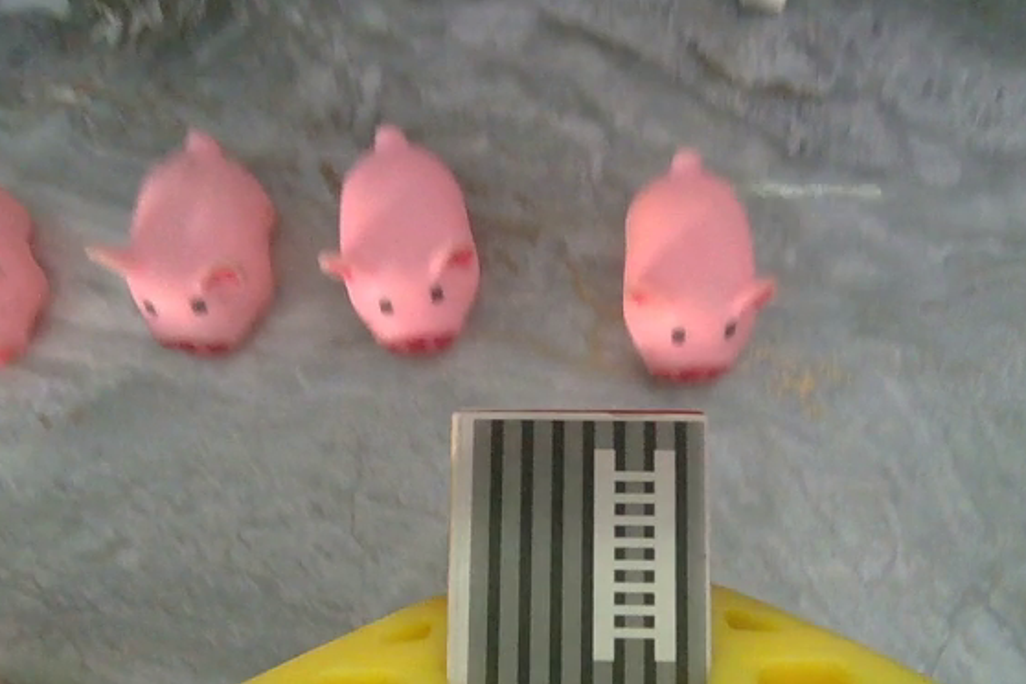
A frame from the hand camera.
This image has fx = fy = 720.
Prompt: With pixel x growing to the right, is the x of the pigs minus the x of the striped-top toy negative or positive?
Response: negative

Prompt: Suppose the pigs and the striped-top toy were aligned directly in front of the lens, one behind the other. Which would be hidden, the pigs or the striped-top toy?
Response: the pigs

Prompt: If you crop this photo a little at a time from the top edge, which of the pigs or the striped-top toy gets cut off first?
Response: the pigs

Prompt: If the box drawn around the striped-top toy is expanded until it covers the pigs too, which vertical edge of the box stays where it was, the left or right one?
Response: right

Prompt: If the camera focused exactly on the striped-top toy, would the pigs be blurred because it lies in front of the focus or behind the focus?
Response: behind the focus

